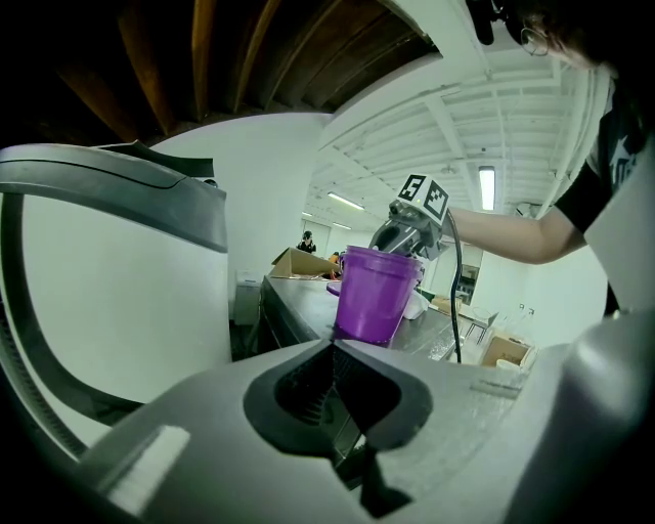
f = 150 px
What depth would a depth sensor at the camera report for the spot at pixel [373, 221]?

around 471.1 cm

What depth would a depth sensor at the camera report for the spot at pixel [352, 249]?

around 27.5 cm

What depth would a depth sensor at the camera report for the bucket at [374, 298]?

around 25.2 cm

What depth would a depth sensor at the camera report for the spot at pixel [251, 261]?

around 134.4 cm

